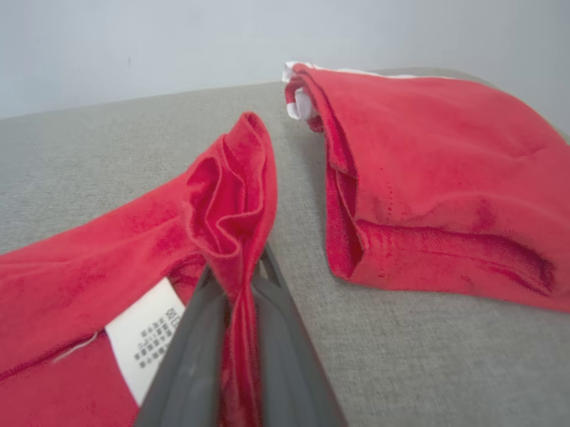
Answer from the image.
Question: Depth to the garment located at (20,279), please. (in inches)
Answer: Approximately 4.1 inches.

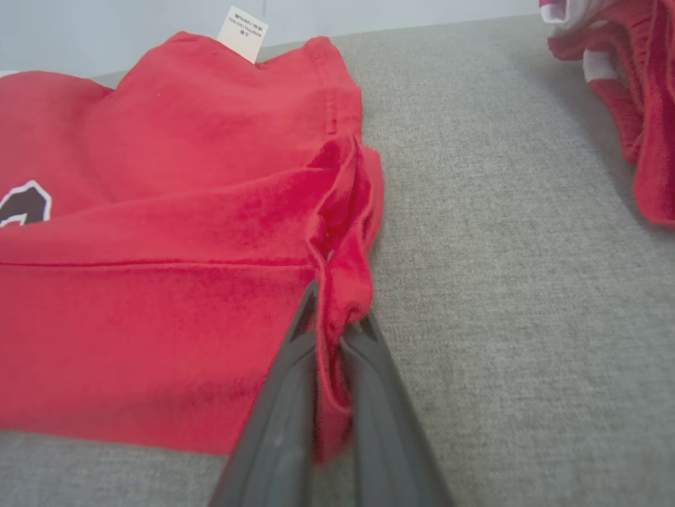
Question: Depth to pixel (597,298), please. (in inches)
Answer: Approximately 3.7 inches.

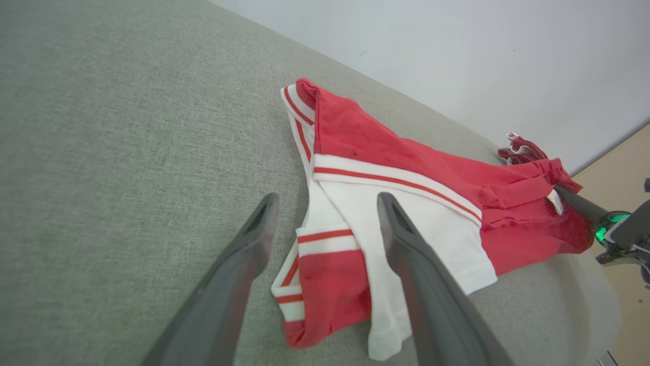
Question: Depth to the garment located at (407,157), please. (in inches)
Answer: Approximately 7.5 inches.

